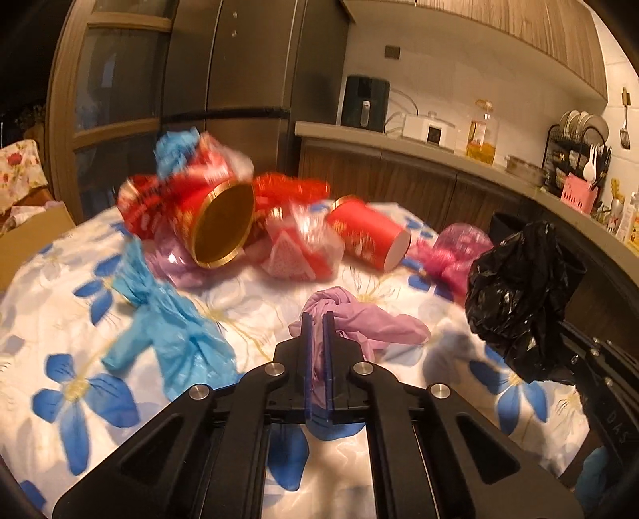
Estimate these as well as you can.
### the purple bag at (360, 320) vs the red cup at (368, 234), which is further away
Comparing how far the purple bag at (360, 320) and the red cup at (368, 234) are from the camera, the farther is the red cup.

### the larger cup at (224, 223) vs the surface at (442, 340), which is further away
Comparing how far the larger cup at (224, 223) and the surface at (442, 340) are from the camera, the farther is the larger cup at (224, 223).

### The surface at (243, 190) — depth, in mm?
Measured from the camera, the surface at (243, 190) is 214 mm away.

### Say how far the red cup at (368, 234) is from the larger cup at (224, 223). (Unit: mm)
Between the red cup at (368, 234) and the larger cup at (224, 223), the distance is 146 mm.

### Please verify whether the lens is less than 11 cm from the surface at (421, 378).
Nope.

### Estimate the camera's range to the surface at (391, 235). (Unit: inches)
The distance between the lens and the surface at (391, 235) is 9.6 in.

